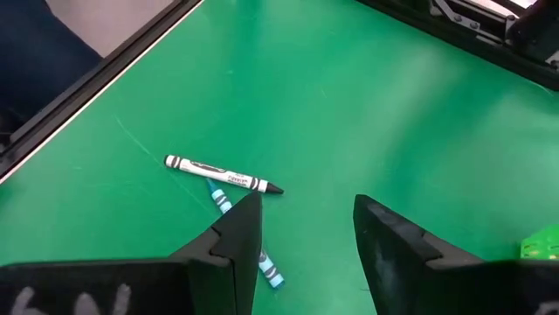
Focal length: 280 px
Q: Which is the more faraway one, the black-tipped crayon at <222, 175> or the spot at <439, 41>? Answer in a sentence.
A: For the black-tipped crayon at <222, 175> versus the spot at <439, 41>, the deeper object is the spot at <439, 41>.
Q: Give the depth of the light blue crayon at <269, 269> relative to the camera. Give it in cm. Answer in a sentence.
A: The distance between the lens and the light blue crayon at <269, 269> is 19.1 centimeters.
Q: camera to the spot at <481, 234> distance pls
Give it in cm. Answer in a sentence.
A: The z-distance from the camera to the spot at <481, 234> is 23.0 centimeters.
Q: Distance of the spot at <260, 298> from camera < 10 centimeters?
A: no
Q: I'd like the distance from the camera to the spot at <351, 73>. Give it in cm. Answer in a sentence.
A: In this image, the depth of the spot at <351, 73> is roughly 29.2 centimeters.
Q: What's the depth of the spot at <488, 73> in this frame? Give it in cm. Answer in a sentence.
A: Seen from the camera, the spot at <488, 73> lies at a depth of 32.6 centimeters.
